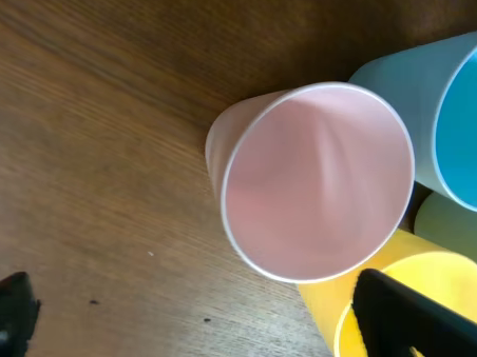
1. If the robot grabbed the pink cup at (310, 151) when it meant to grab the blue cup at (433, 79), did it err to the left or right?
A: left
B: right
A
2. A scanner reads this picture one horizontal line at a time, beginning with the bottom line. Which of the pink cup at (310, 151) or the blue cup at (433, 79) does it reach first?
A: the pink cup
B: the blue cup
A
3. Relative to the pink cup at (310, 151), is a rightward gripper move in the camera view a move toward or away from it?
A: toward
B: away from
A
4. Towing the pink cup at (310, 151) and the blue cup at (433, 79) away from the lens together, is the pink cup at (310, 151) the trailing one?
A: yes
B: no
B
